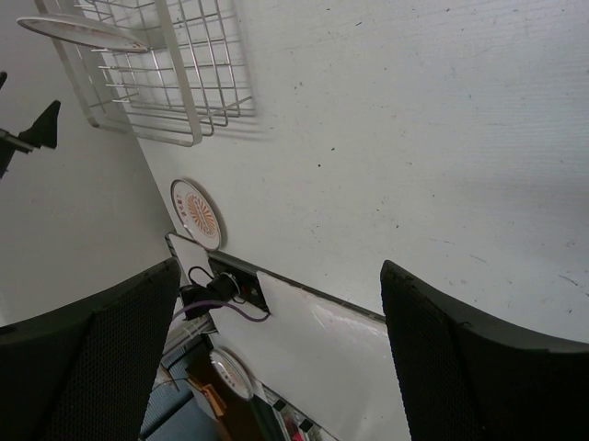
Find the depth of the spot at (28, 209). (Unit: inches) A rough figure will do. 32in
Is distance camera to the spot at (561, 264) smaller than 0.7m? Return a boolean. true
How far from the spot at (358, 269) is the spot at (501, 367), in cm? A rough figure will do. 47cm
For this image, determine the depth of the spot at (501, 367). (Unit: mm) 62mm
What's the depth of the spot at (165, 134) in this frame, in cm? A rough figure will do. 75cm
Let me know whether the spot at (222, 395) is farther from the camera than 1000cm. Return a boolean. false
